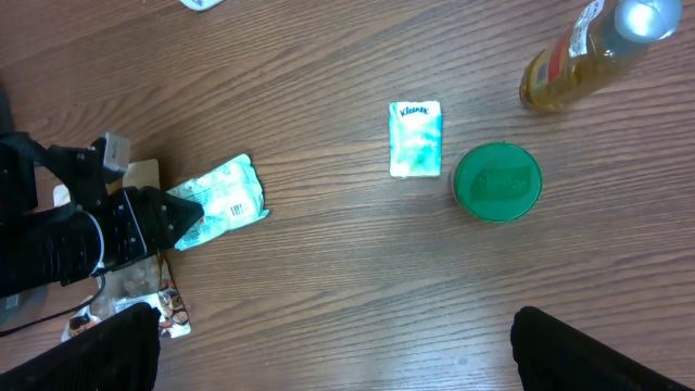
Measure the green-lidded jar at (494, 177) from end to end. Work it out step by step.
Actual size ≈ 6.6 cm
Edges: (469, 152), (528, 211)
Size in the image = sqrt((528 - 469)^2 + (211 - 152)^2) = 83 px
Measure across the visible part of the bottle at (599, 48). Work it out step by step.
Actual size ≈ 4.6 cm
Edges: (576, 22), (622, 75)
Size in the image = sqrt((622 - 576)^2 + (75 - 22)^2) = 70 px
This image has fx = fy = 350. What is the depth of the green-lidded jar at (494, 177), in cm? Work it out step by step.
Depth = focal length * actual size / size in the image = 350 * 6.6 / 83 = 27.8 cm
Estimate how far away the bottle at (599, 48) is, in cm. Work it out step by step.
Depth = focal length * actual size / size in the image = 350 * 4.6 / 70 = 23.0 cm
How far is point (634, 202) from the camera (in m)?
0.335
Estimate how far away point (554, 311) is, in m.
0.357
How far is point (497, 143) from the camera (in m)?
0.281
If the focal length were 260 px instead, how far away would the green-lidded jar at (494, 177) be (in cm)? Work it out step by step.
Depth = focal length * actual size / size in the image = 260 * 6.6 / 83 = 20.7 cm
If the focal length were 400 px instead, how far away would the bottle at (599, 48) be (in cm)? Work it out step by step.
Depth = focal length * actual size / size in the image = 400 * 4.6 / 70 = 26.3 cm
